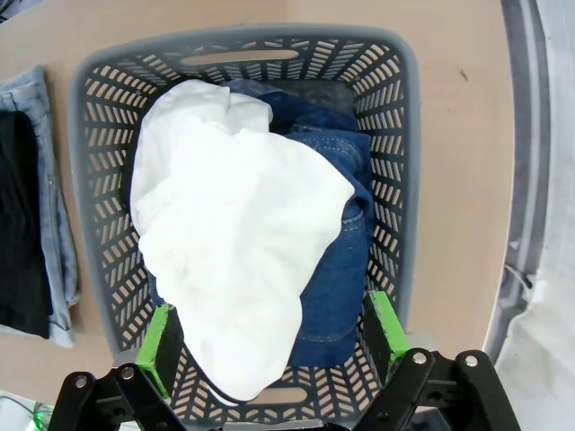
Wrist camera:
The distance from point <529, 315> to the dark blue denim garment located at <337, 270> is 160 cm.
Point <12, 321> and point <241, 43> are 45 cm apart.
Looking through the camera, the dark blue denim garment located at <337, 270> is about 24 cm away.
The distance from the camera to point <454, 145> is 31 cm.
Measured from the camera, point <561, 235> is 110 cm away.
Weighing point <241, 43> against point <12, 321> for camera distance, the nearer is point <241, 43>.
